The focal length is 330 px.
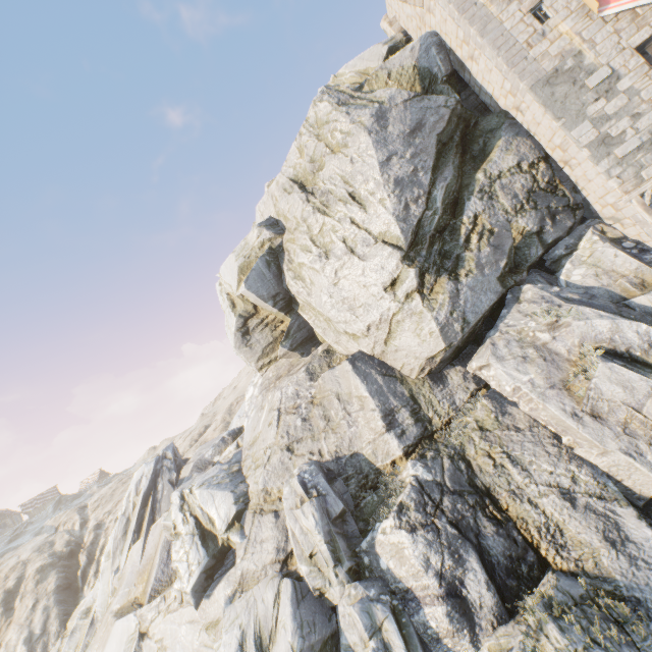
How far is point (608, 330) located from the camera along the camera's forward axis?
10461mm

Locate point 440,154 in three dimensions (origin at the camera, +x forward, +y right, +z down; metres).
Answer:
(14.35, 5.05, -7.56)

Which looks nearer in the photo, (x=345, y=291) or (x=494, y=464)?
(x=494, y=464)

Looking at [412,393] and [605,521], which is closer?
[605,521]

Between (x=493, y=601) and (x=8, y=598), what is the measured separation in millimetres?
36682

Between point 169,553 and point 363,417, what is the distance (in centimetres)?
1283

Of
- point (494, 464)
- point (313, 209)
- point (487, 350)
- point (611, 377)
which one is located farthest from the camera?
point (313, 209)

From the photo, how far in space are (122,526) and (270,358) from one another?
1432cm

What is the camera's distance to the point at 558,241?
13.7m

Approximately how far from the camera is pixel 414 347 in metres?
13.8

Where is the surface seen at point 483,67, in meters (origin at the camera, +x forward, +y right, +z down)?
(13.68, 6.60, -10.84)

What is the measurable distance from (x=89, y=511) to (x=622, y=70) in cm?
5562

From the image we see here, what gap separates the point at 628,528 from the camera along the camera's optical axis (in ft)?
28.9

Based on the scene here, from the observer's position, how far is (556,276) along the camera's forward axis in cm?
1356

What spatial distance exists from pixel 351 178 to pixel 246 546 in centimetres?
1654

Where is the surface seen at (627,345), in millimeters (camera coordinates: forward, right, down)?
(10148, 9371, 618)

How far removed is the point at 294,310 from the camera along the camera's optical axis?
19.6 m

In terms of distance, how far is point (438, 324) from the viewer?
41.5ft

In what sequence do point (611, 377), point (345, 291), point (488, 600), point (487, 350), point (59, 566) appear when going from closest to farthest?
point (488, 600) → point (611, 377) → point (487, 350) → point (345, 291) → point (59, 566)

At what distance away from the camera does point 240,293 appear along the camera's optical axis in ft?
66.7

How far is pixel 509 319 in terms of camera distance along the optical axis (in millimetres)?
12633

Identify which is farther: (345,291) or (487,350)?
(345,291)

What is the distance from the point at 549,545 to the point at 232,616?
36.8 feet
